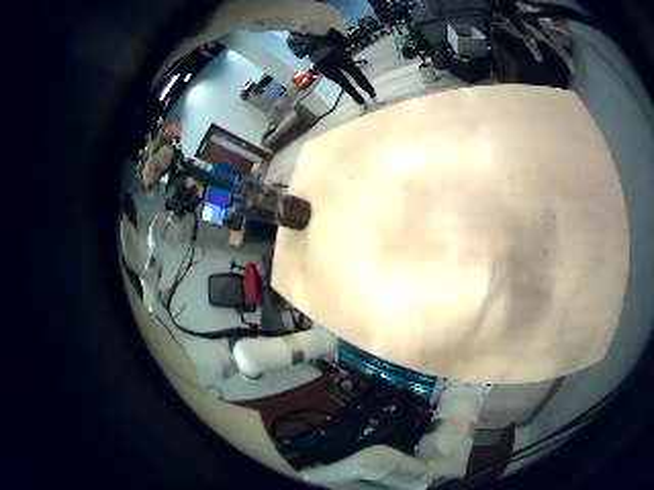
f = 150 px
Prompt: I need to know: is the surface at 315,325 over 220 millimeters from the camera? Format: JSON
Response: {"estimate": true}

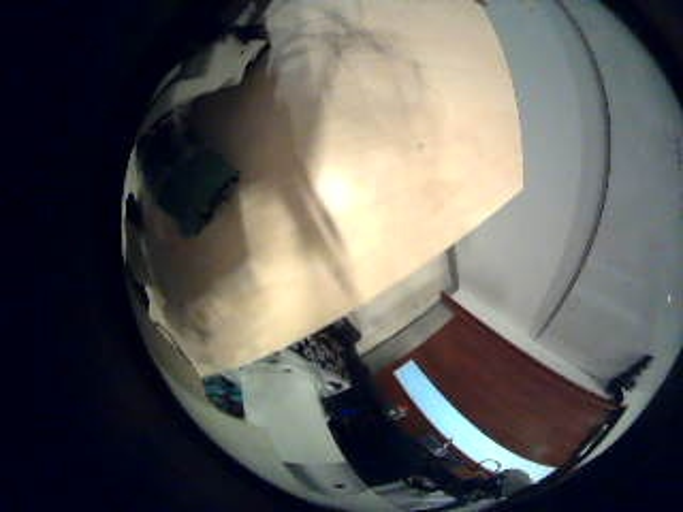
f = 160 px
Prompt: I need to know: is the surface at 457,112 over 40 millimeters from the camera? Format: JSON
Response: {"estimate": true}

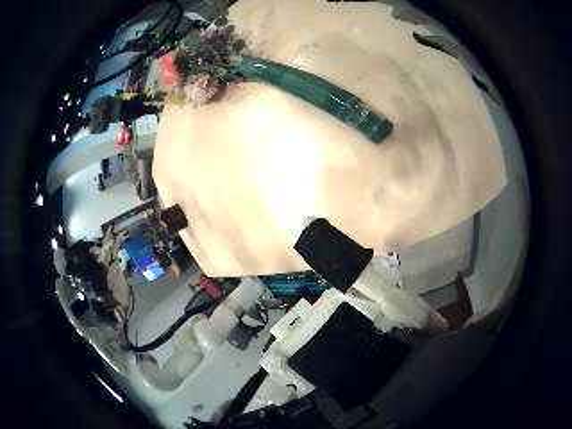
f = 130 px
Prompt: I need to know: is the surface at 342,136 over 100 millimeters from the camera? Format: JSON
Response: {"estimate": true}

